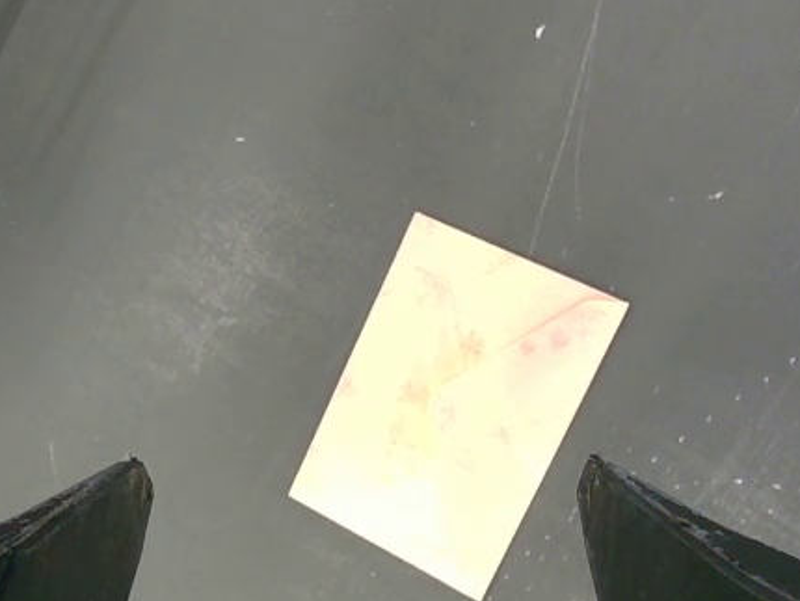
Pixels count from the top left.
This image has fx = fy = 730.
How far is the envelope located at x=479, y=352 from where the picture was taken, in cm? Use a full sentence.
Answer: Along the camera's viewing axis, the envelope located at x=479, y=352 is 35.7 cm out.
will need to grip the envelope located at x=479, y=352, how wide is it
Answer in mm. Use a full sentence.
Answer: In reality, the envelope located at x=479, y=352 is 113 mm wide.
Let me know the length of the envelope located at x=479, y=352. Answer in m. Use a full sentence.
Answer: The estimated length of the envelope located at x=479, y=352 is 0.160 m.
